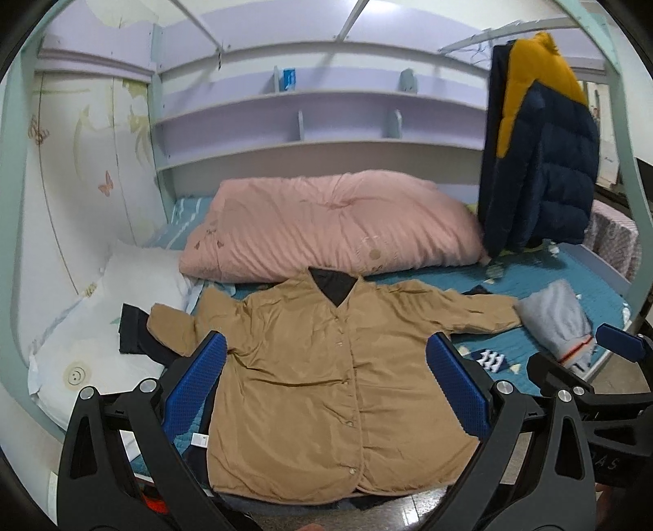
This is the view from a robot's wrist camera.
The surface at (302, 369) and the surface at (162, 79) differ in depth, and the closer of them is the surface at (302, 369).
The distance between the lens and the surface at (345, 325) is 22 in.
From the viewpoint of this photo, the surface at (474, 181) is 50 in away.
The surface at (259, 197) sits 31 in from the camera.
